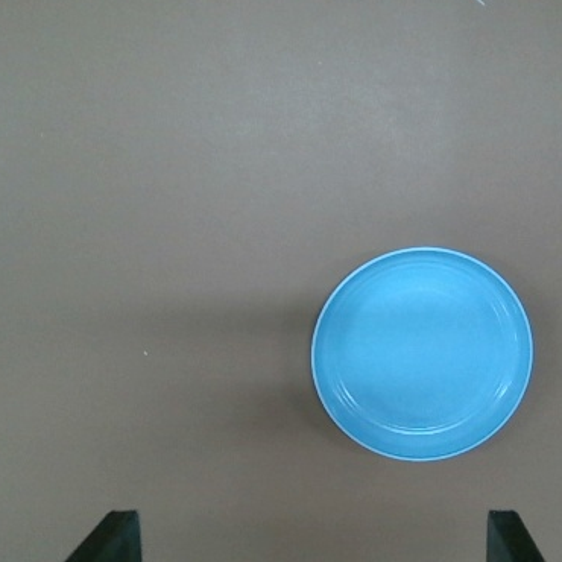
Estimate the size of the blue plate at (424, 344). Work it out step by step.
Real size ≈ 19.6 cm
Opposite edges: (312, 353), (532, 353)
Size in pixels = 532 - 312 = 220 px
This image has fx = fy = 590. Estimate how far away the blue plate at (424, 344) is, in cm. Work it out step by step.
Depth = focal length × real size / size in pixels = 590 × 19.6 / 220 = 52.6 cm
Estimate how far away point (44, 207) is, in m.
0.516
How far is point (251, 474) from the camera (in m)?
0.563
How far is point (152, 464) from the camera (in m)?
0.558
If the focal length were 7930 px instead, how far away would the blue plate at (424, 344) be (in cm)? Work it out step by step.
Depth = focal length × real size / size in pixels = 7930 × 19.6 / 220 = 706.5 cm
